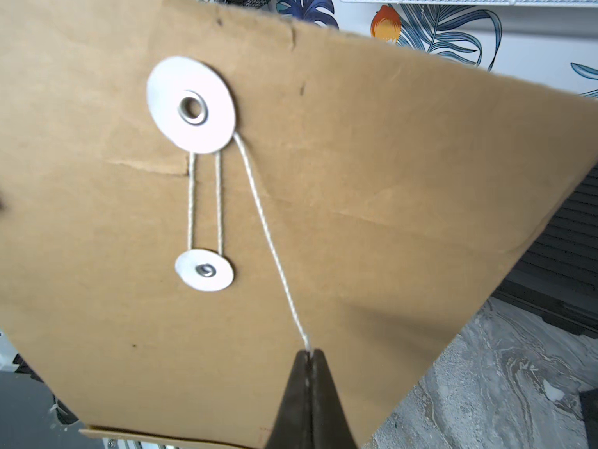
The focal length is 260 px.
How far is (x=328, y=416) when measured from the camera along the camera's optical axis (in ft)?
0.22

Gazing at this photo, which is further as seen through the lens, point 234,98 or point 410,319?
point 410,319

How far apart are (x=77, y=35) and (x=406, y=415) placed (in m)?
0.45

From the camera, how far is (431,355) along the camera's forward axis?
130mm

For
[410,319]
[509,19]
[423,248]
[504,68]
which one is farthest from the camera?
[504,68]

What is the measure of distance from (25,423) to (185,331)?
2.045ft

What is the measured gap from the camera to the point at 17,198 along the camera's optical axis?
10.6 centimetres

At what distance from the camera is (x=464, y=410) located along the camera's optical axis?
0.34 meters

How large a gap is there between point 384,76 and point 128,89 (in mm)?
71

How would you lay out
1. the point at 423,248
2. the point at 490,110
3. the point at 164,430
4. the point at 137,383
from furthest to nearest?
the point at 164,430 > the point at 137,383 > the point at 423,248 > the point at 490,110

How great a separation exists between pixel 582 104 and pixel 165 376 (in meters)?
0.23

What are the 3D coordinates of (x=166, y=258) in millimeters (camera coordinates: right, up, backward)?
(-56, -13, -114)

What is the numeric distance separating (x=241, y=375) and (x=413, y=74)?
174mm

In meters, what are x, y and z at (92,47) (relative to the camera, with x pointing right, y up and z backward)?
(-0.055, 0.044, -0.071)

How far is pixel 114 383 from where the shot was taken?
196mm

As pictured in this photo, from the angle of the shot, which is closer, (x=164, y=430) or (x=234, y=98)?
(x=234, y=98)

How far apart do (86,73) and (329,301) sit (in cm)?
11.0

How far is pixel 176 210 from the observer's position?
98 mm

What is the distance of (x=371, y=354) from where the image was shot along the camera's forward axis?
137 mm

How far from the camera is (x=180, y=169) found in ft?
0.29

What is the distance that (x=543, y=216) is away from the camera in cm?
7.7

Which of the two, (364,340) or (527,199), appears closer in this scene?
(527,199)

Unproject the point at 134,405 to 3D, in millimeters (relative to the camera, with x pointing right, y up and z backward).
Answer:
(-130, -134, -220)
